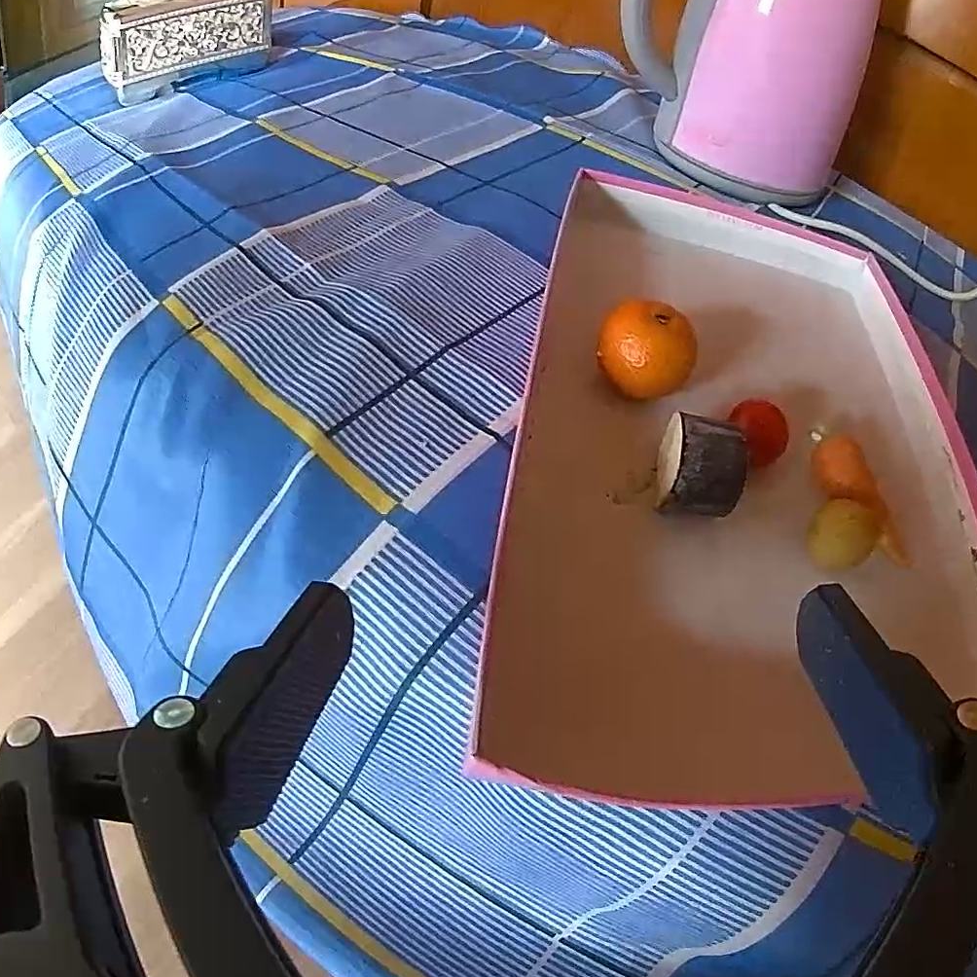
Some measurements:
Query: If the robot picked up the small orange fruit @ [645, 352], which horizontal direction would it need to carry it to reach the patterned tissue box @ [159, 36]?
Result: Left
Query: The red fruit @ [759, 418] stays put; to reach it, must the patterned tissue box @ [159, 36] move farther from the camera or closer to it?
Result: Closer
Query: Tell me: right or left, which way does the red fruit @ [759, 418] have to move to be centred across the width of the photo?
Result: Left
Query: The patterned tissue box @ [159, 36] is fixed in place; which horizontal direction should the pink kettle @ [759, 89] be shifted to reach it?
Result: Left
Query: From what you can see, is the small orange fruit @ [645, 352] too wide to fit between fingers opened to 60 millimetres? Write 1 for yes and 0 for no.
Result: 0
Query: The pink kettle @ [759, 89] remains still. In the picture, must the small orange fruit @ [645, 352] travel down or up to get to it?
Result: Up
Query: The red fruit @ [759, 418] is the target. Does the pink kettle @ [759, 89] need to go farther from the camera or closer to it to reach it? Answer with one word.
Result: Closer
